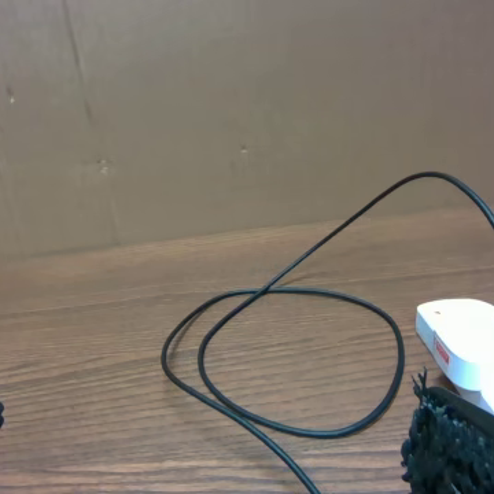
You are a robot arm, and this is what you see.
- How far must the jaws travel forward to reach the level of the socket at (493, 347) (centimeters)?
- 15.8cm forward.
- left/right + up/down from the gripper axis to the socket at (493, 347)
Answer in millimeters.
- It's 184mm right and 105mm down in the gripper's frame.
